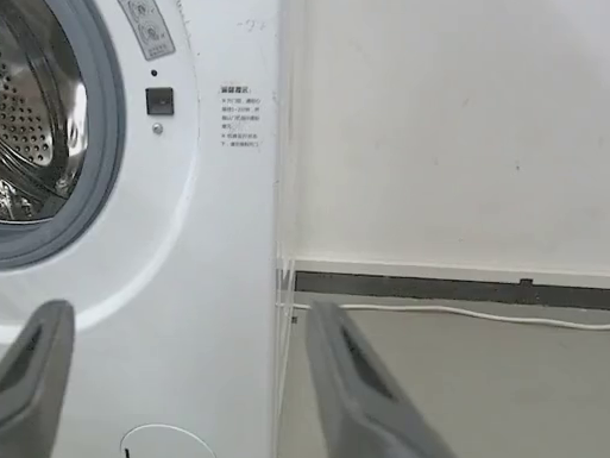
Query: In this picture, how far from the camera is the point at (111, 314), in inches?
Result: 21.0 in
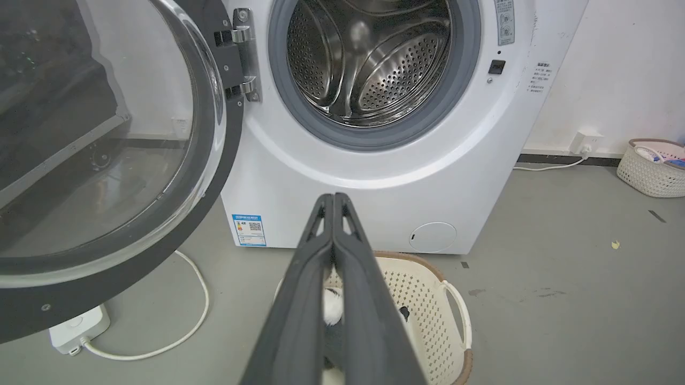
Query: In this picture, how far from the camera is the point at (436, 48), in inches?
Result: 28.7 in
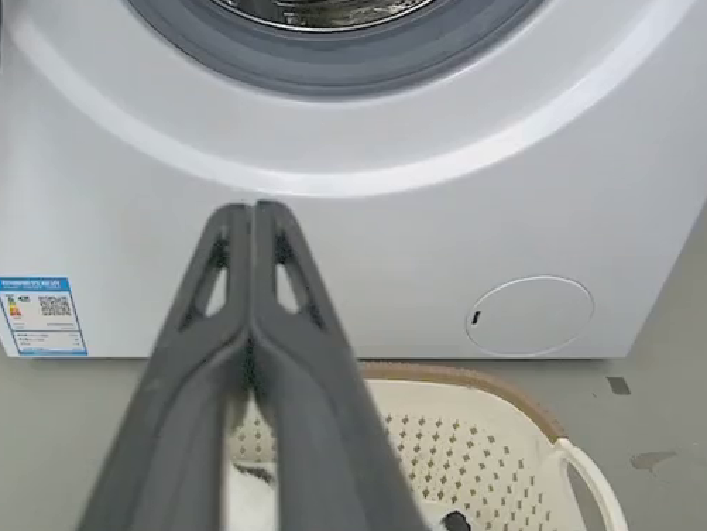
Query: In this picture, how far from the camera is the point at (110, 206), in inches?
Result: 21.0 in
